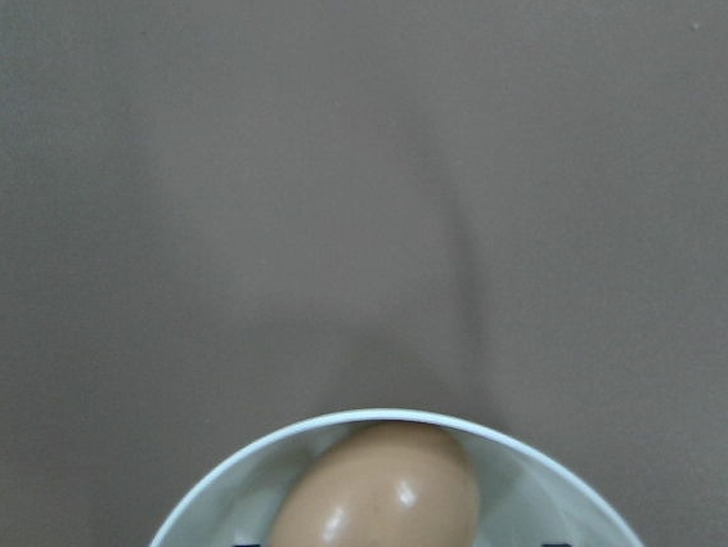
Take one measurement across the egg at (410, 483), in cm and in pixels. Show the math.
True size ~ 4.4 cm
Edges: (297, 483), (476, 483)
Size in the image = 476 - 297 = 179 px
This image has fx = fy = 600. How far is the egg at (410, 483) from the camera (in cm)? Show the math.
Distance from the camera = focal length * true size / size in the image = 600 * 4.4 / 179 = 14.7 cm
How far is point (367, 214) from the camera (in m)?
0.175
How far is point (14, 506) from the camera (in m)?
0.181
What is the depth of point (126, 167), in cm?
18.3
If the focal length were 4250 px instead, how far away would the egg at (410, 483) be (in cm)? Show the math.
Distance from the camera = focal length * true size / size in the image = 4250 * 4.4 / 179 = 104.5 cm
